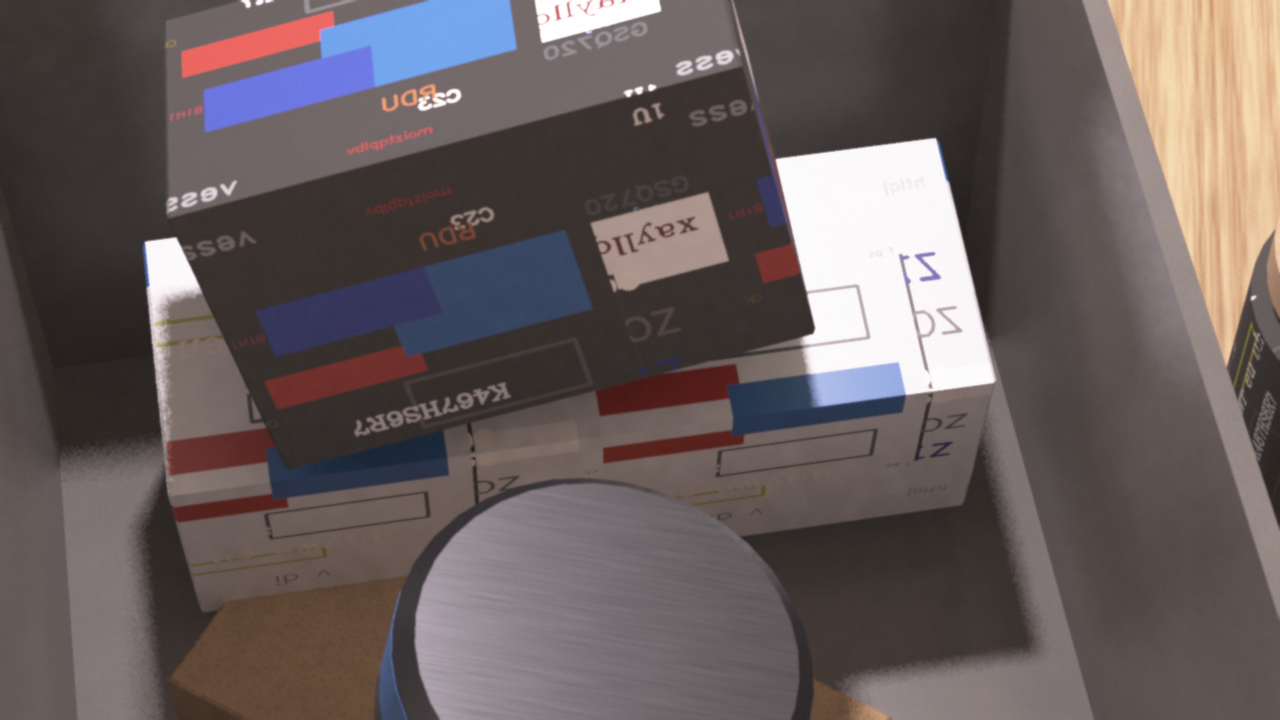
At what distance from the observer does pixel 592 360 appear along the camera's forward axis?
0.68 meters

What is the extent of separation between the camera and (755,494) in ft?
2.49

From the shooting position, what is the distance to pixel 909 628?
2.572 ft

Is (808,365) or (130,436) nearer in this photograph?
(808,365)

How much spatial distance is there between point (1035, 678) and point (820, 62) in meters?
0.16

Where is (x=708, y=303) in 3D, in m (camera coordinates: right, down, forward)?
(0.015, -0.012, 0.668)

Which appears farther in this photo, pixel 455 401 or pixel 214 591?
pixel 214 591

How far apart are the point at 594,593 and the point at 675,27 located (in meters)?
0.12

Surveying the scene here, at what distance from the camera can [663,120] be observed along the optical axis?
24.83 inches

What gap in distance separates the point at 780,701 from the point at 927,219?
0.17 m

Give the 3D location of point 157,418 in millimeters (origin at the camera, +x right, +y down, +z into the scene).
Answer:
(-128, 15, 820)

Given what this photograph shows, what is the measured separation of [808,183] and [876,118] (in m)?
0.06

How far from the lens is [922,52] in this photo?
2.553 feet

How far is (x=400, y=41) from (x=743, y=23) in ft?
0.42

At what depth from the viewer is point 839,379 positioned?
0.72 meters

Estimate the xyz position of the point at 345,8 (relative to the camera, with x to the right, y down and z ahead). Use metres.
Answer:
(-0.063, -0.076, 0.668)

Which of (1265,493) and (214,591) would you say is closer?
(1265,493)

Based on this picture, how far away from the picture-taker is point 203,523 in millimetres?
723

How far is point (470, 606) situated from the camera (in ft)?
2.00

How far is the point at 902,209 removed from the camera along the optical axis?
0.74 metres

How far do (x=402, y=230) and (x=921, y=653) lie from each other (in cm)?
20.8

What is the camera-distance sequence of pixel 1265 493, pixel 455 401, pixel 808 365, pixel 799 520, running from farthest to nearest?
pixel 799 520 → pixel 808 365 → pixel 455 401 → pixel 1265 493

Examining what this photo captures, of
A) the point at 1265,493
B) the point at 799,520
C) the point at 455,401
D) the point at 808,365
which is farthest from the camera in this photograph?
the point at 799,520
